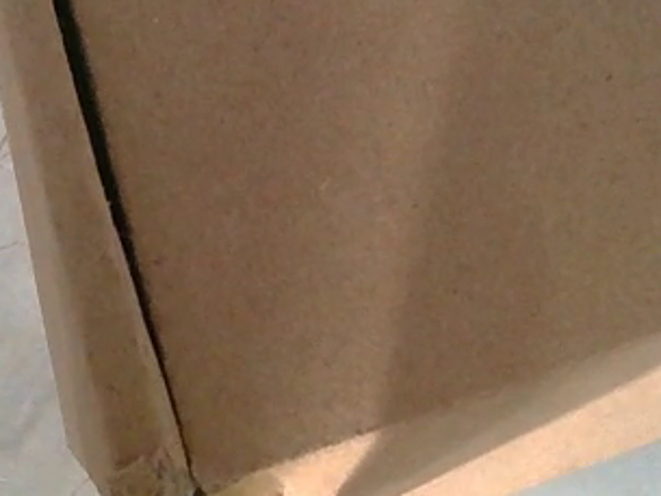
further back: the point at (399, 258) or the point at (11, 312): The point at (11, 312)
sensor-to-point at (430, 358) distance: 7 centimeters
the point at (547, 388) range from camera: 8 centimeters
